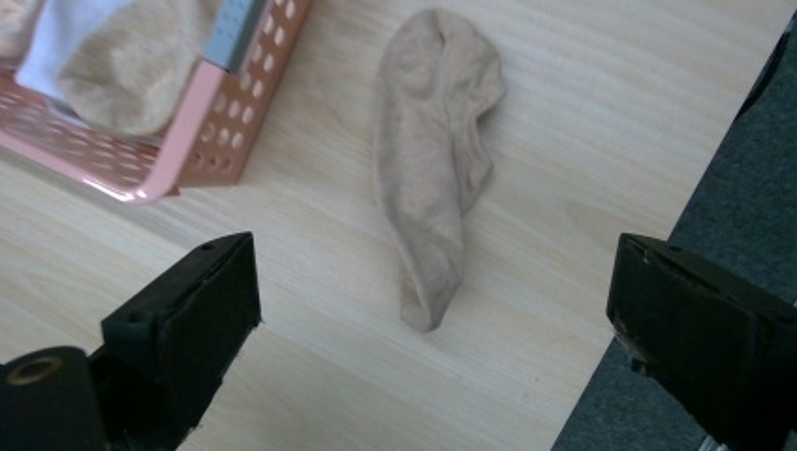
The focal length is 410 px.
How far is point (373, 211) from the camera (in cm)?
23.9
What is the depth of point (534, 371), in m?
0.235
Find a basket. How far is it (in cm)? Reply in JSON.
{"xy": [53, 141], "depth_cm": 18.4}
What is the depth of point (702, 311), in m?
0.067
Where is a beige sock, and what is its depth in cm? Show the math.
Location: (440, 85)
Edges: (376, 165), (488, 174)
Size in pixels = √((488 − 376)² + (174 − 165)²) = 112 px
Actual size ≈ 6.3 cm
Distance from the camera = focal length × actual size / size in pixels = 410 × 6.3 / 112 = 23.1 cm
